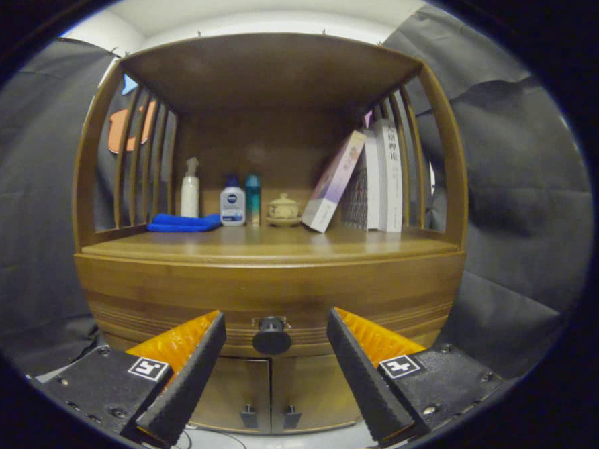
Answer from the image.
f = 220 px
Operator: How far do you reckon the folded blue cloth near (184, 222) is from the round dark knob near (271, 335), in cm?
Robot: Roughly 31.8 cm.
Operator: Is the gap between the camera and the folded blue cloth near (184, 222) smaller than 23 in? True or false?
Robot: True.
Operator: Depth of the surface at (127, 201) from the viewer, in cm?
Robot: Roughly 31.3 cm.
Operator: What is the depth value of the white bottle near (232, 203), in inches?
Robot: Roughly 19.4 in.
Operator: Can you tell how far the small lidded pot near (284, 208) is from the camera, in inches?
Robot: Roughly 18.8 in.
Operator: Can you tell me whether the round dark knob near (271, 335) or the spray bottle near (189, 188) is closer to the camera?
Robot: The round dark knob.
